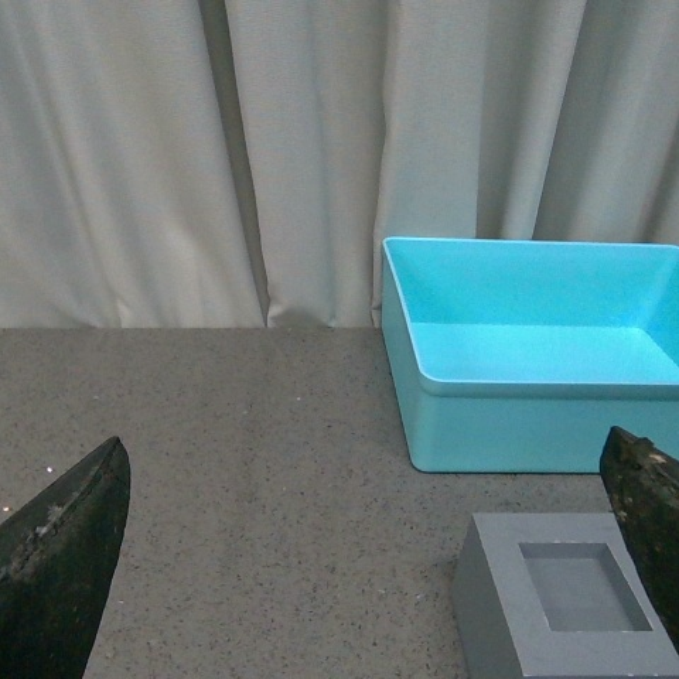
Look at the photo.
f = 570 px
required lateral move for the square-recess gray cube:
right
up-down alignment to the square-recess gray cube, tool frame (metres):
down: 0.193
the square-recess gray cube offset from the fingertips along pointing direction (metres):
0.105
